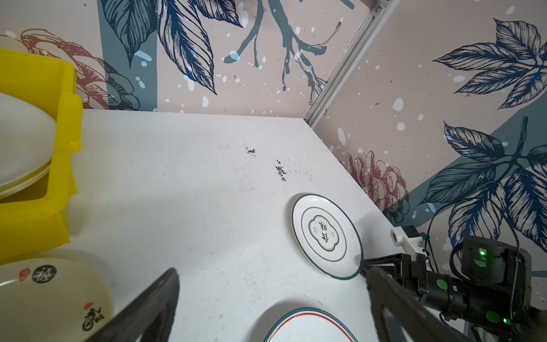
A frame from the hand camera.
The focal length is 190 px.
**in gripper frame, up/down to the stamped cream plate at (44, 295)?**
Down 11.1 cm.

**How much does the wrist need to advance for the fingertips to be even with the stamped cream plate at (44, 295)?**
6.2 cm.

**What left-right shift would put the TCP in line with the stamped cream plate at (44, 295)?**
Left 23.1 cm.

